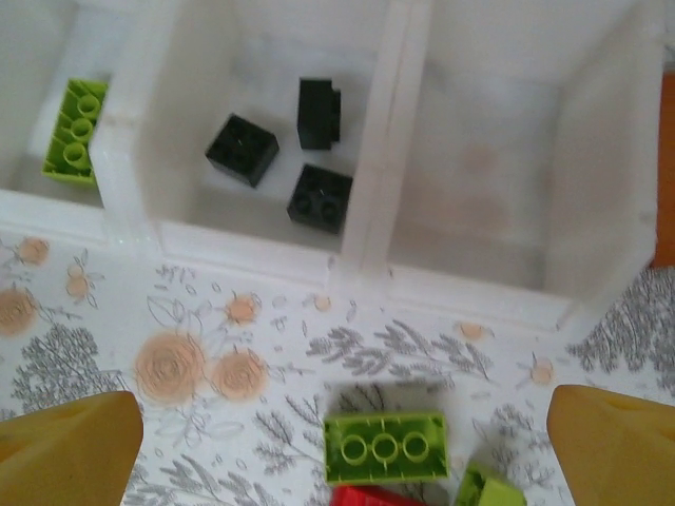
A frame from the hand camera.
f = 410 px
**Which way, right or left in the camera's view, would the green lego at x=371, y=448 move if kicked on the side turned away from the small black cube at x=243, y=152?**
Left

**In a mirrored copy of the camera image, which side of the small black cube at x=243, y=152 would the green lego at x=371, y=448 appear on: left or right?**
Left

**In OpenGL-style texture coordinates with v = 0 at the bottom of the image, which has the greater v, the small black cube at x=243, y=152 or the green lego at x=371, y=448?**
The small black cube

